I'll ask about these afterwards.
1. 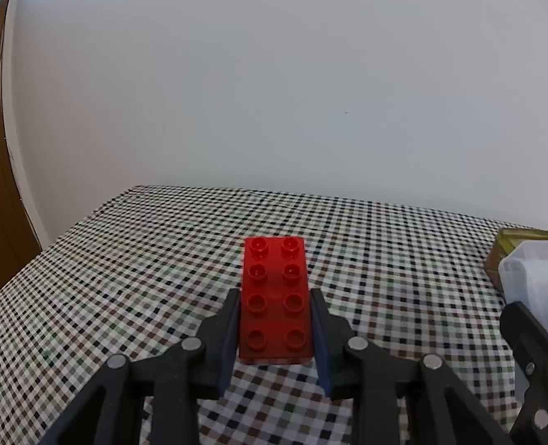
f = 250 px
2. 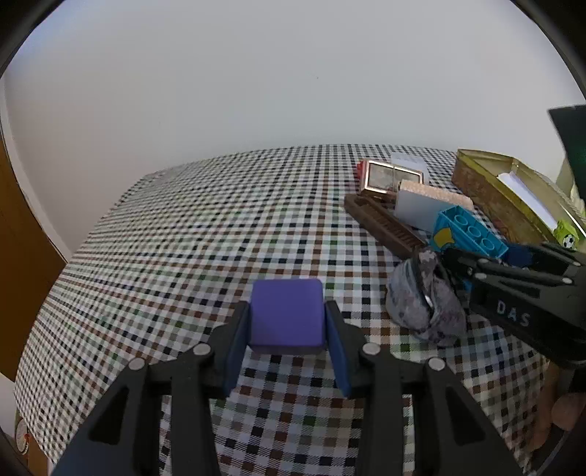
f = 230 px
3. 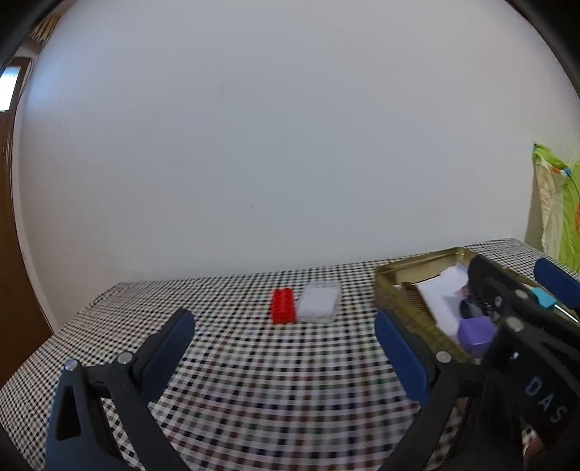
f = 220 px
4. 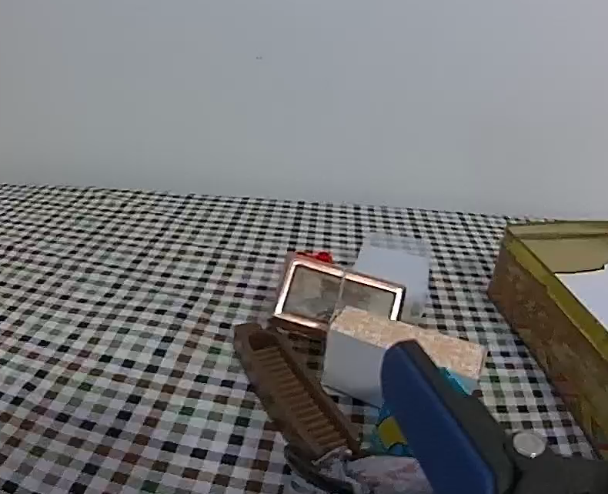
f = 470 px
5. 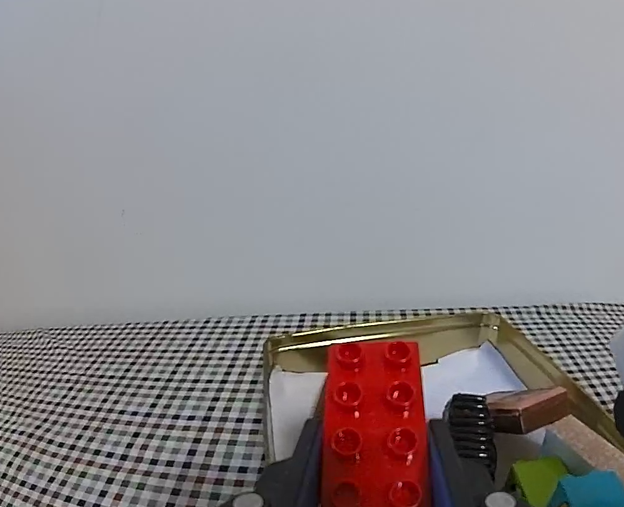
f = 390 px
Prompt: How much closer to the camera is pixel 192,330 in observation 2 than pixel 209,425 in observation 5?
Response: 13.4 centimeters.

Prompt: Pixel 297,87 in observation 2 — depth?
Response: 34.0 centimeters.

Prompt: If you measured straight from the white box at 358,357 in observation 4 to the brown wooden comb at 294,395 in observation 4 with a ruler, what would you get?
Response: 3.9 centimeters.

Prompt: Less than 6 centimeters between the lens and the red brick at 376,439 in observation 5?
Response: No.

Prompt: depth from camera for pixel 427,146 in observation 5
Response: 39.0 centimeters.

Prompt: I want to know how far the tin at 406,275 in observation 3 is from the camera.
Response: 29.5 centimeters.

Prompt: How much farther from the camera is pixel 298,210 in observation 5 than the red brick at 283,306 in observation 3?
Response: 13.0 centimeters.

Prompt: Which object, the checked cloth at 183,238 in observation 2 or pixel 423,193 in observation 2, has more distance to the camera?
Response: The checked cloth at 183,238 in observation 2.

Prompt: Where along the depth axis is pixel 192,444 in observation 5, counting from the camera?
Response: 26.7 centimeters.

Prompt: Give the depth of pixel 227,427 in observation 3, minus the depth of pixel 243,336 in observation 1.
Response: 4.1 centimeters.

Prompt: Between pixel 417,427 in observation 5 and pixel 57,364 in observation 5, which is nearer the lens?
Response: Pixel 417,427 in observation 5.

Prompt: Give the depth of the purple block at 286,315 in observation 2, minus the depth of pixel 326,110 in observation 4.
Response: -35.6 centimeters.

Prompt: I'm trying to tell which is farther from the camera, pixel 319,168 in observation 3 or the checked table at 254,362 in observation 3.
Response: Pixel 319,168 in observation 3.

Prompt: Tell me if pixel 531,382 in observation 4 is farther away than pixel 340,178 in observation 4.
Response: No.

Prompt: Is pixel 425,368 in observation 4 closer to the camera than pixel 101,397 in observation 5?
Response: Yes.

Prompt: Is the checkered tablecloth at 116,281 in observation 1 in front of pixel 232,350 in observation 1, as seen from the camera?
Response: No.

